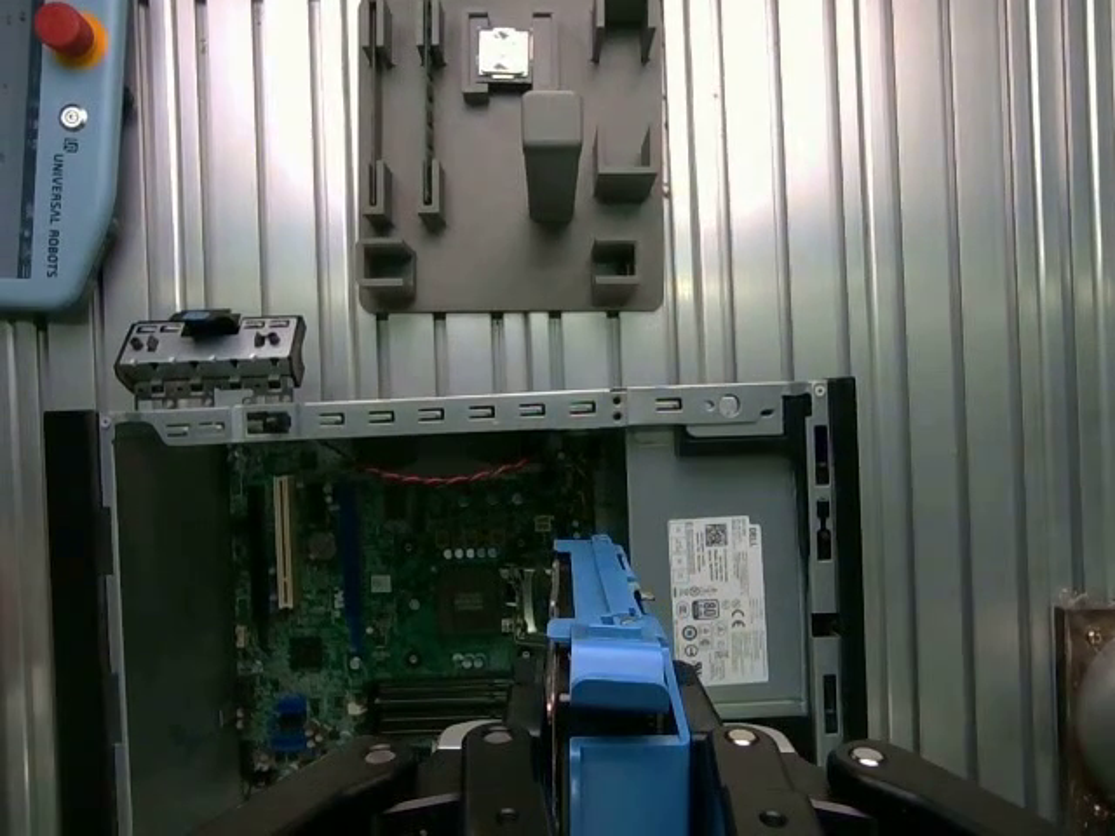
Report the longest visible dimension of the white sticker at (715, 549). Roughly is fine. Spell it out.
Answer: Eight centimetres
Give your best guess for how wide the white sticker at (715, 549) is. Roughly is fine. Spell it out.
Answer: Four centimetres
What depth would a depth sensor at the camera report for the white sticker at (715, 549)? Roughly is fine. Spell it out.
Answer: Thirty-two centimetres
